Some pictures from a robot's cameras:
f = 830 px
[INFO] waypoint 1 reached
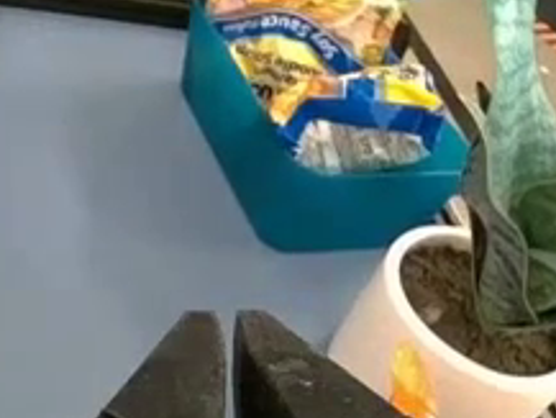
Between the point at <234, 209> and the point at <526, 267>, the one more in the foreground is the point at <526, 267>.
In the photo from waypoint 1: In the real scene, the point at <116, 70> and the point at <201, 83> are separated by 0.068m, point to point.
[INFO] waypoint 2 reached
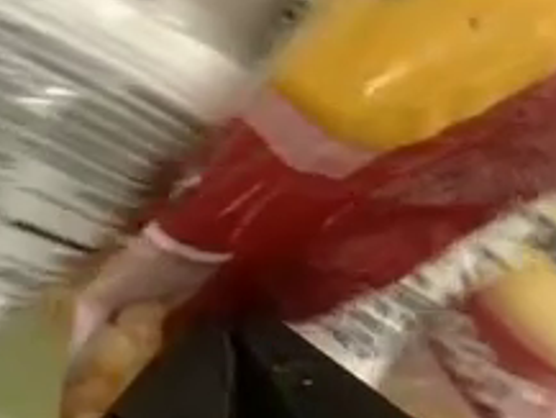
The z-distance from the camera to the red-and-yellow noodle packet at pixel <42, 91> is 0.100m.
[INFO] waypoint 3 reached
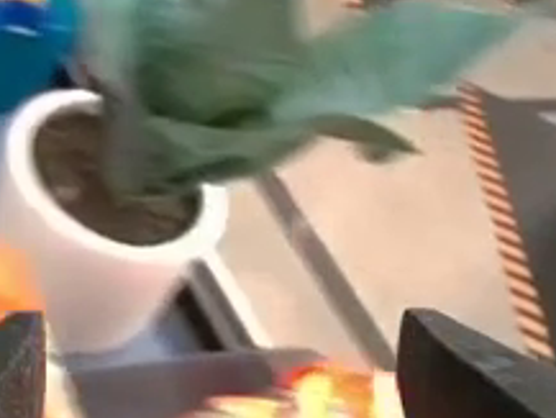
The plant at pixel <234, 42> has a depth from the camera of 0.256m.
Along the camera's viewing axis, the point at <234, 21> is 0.247m out.
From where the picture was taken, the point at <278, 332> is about 1.643m away.
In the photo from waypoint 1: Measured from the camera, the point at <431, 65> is 2.600m away.
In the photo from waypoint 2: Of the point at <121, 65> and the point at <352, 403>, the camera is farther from the point at <121, 65>.
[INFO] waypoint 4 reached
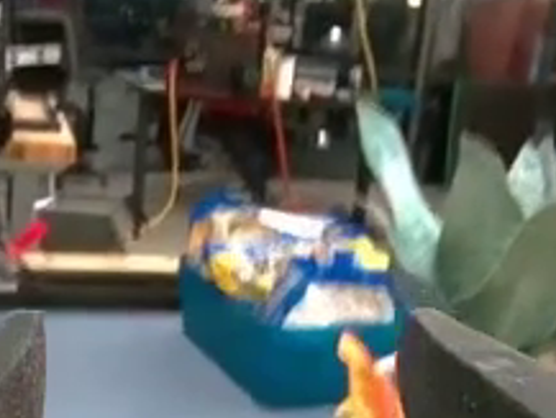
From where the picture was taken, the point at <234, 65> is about 3.943m away.
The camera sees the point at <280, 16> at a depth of 4.364m.
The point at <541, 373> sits 0.090m from the camera.
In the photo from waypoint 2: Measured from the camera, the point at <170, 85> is 0.104m away.
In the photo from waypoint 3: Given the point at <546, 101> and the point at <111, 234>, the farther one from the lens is the point at <546, 101>.
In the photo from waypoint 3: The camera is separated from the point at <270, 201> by 1.903m.
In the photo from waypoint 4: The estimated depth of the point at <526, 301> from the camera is 0.437m.
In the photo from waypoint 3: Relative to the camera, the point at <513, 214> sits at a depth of 2.421m.
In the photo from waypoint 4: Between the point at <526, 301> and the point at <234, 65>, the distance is 3.595m.
